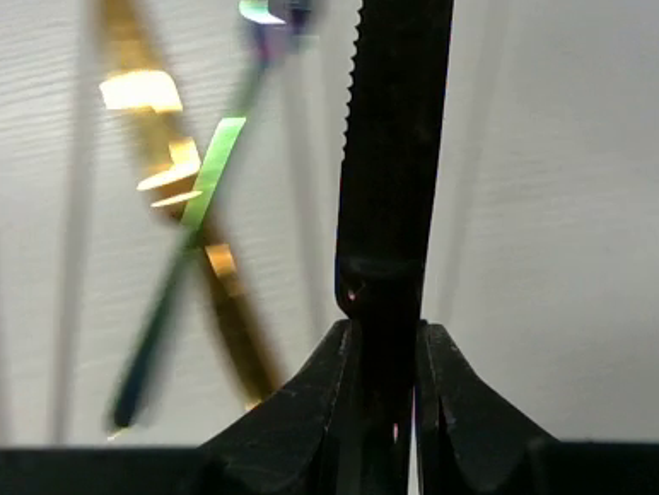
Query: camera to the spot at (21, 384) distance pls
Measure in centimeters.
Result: Around 27.8 centimeters.
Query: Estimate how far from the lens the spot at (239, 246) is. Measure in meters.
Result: Around 0.264 meters.
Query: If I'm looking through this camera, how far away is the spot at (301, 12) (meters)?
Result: Around 0.253 meters.
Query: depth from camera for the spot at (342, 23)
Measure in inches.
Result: Around 10.0 inches.
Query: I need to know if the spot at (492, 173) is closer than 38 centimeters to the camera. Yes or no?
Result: Yes.
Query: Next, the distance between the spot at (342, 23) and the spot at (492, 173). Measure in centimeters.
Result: Around 8.0 centimeters.
